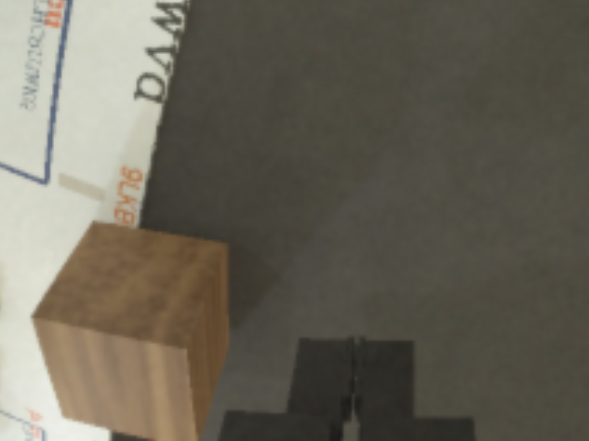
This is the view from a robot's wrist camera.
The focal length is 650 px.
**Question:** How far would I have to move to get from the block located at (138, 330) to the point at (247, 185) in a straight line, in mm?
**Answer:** Estimated: 44 mm.

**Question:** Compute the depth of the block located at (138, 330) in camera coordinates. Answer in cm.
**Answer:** Somewhere near 13.9 cm.

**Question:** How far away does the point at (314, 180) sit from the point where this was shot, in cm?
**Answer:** Estimated at 15.4 cm.

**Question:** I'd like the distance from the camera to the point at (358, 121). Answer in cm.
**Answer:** 14.3 cm or so.

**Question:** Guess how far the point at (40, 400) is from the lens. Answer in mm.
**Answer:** It's 226 mm away.

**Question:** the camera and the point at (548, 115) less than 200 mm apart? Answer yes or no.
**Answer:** yes

